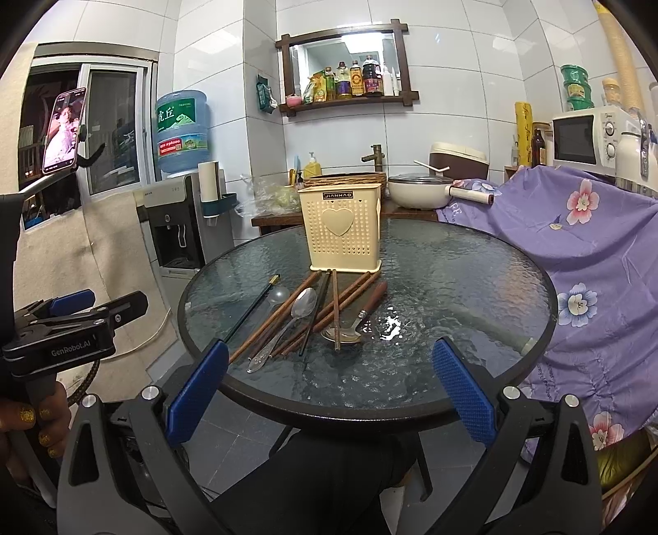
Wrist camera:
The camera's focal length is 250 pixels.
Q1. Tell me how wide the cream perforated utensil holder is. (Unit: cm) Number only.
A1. 13.4

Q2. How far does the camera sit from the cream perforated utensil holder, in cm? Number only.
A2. 43.0

